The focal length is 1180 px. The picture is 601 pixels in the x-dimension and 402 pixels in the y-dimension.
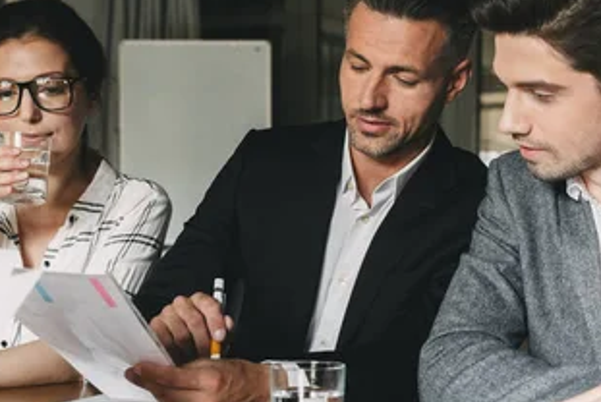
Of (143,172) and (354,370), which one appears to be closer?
(354,370)

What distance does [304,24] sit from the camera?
19.6 ft

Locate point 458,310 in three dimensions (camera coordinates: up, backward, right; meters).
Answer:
(-0.15, -1.61, 0.22)

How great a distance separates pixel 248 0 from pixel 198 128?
89 centimetres

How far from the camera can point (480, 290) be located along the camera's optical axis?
1.66m

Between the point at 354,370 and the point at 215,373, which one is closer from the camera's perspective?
the point at 215,373

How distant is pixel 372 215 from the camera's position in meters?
2.04

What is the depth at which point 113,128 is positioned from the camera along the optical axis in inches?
236

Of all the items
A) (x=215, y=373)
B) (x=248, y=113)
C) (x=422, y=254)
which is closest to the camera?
(x=215, y=373)

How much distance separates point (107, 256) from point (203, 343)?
0.61 metres

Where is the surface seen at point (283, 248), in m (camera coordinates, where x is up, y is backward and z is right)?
(-0.08, -2.01, -0.03)

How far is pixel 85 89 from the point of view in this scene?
7.37 ft

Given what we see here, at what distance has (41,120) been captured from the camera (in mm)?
2166

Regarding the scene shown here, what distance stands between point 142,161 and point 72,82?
11.5ft

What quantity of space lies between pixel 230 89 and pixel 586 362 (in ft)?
13.7

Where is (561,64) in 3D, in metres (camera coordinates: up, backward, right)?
(0.19, -1.63, 0.36)

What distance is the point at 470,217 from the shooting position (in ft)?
6.42

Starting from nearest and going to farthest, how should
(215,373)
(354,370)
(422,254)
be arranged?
1. (215,373)
2. (354,370)
3. (422,254)

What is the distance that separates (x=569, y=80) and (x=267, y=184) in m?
0.62

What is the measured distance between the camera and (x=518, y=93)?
1652 mm

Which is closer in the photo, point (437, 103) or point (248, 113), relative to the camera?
point (437, 103)

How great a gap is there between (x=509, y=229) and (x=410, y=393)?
289 mm

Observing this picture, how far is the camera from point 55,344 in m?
1.41
